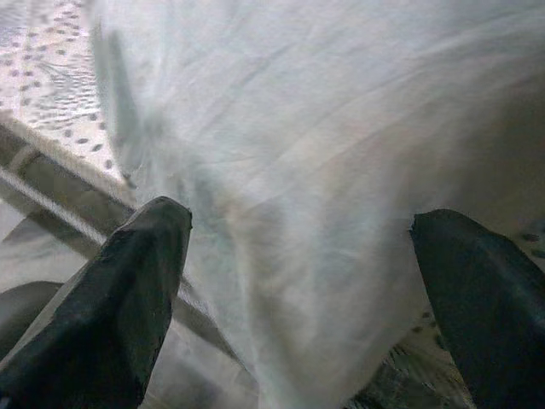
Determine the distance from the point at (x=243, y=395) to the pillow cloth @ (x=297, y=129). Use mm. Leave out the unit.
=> 582
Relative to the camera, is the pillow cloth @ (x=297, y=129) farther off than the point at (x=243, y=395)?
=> No.
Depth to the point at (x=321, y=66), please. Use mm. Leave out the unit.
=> 97
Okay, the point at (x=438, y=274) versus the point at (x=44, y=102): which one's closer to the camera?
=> point at (x=438, y=274)
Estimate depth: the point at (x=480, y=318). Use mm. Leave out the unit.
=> 73
